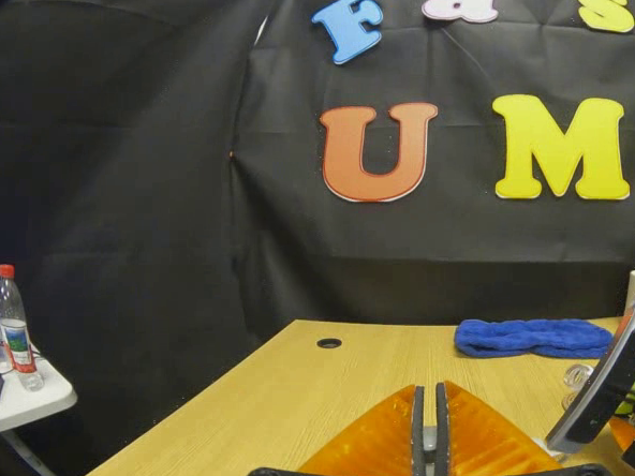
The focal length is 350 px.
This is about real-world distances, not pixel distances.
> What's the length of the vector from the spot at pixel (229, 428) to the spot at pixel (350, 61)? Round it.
101 cm
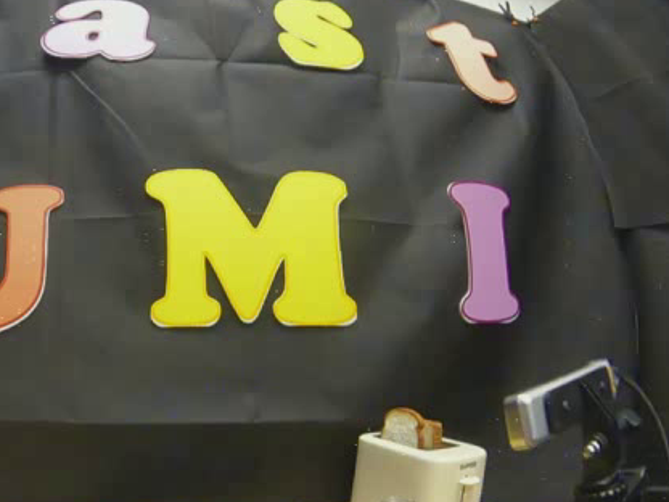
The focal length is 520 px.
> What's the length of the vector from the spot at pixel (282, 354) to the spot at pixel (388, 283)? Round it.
24 cm
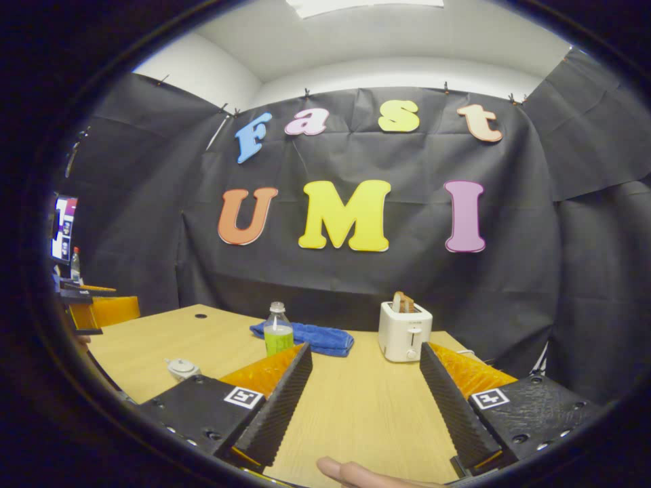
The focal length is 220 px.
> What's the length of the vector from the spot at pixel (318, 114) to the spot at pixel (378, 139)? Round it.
44 cm
